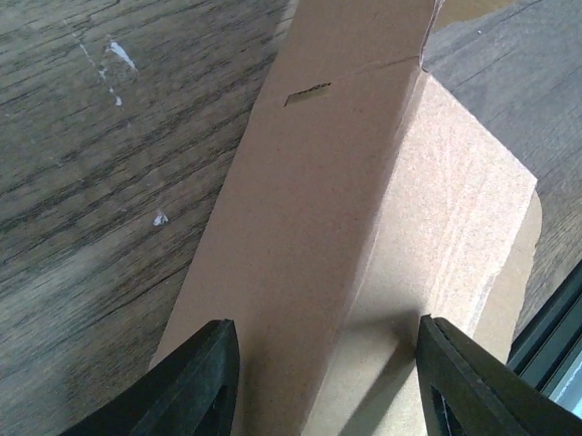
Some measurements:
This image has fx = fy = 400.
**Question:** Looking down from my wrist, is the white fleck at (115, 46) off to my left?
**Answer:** yes

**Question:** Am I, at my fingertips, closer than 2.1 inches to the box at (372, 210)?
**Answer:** yes

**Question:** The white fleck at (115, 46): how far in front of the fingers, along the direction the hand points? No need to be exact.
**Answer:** 3 inches

